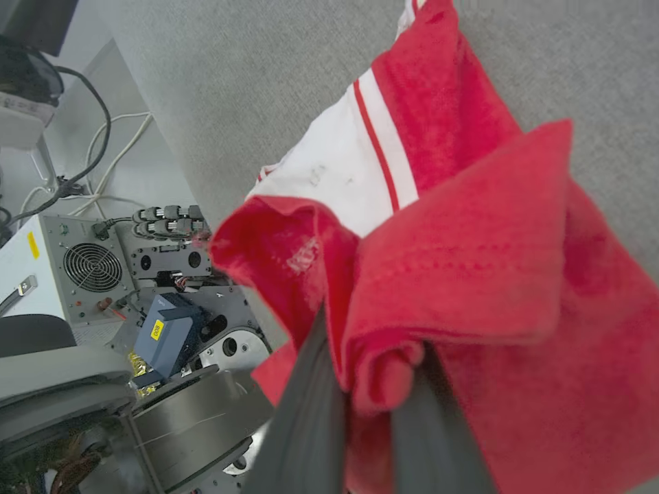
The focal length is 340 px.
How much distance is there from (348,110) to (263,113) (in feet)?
0.281

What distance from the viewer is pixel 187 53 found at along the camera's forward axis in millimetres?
278

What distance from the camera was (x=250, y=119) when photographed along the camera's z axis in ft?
0.806

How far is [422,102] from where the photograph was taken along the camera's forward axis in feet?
0.529

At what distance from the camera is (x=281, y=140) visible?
23.2 cm

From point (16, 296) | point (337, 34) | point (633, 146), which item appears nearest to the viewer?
point (633, 146)

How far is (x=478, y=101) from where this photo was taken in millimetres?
162

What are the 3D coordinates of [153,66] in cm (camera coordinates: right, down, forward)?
(-15.3, -15.7, 30.0)

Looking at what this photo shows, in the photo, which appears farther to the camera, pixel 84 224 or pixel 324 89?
pixel 84 224

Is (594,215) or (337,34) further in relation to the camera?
(337,34)

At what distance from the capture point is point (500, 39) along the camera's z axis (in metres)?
0.165

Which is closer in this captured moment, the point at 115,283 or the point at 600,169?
the point at 600,169

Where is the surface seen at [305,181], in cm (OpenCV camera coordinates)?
(-1.3, -3.6, 18.7)

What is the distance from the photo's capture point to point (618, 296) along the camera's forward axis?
0.131 metres

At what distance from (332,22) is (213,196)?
147mm

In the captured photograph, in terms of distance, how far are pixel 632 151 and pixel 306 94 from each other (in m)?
0.184

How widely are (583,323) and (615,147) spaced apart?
84 millimetres

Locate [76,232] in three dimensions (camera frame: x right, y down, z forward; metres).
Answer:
(-0.836, -0.047, 1.171)

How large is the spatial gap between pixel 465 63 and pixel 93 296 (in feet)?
4.049

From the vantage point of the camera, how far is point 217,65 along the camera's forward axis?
261 millimetres

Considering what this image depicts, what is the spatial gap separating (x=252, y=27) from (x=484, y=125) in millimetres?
185

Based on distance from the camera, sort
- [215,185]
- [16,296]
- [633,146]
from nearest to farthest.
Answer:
[633,146] → [215,185] → [16,296]

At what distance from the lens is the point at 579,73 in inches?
5.82
